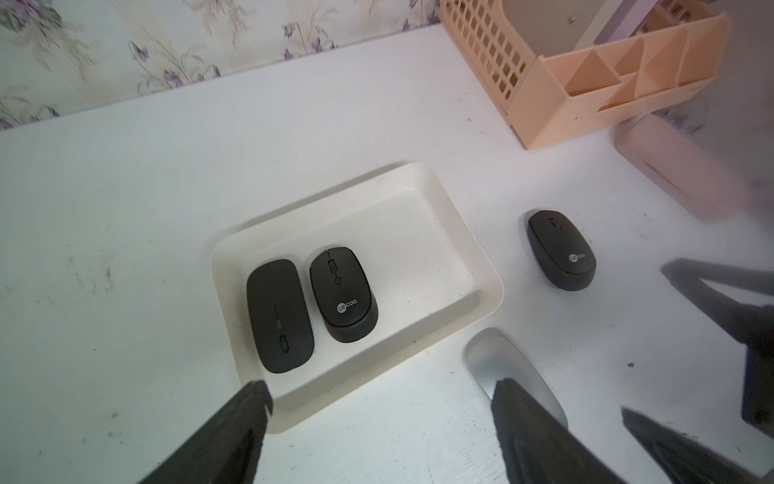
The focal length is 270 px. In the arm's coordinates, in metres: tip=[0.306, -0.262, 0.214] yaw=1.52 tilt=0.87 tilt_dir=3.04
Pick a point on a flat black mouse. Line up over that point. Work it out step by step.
Flat black mouse: pixel (278, 313)
Going straight down, the gripper lands at: (371, 372)
Gap right in the image ~ -0.098 m
Gap up in the image ~ 0.053 m
Image right, in the arm's axes = (cos(yaw), sin(yaw)) = (cos(1.52), sin(1.52)) = (0.051, 0.999)
Image up, in the arm's axes = (-sin(yaw), cos(yaw)) = (-0.999, 0.051)
Move = gap right * image right + gap up * image up = -0.098 * (0.051, 0.999) + 0.053 * (-0.999, 0.051) = (-0.058, -0.095) m
Goal = tip + move = (0.306, -0.262) + (-0.058, -0.095) = (0.248, -0.357) m
Distance to move = sqrt((-0.058)**2 + (-0.095)**2) = 0.111 m
Lined up already (within 0.02 m)? 0.111 >= 0.02, so no
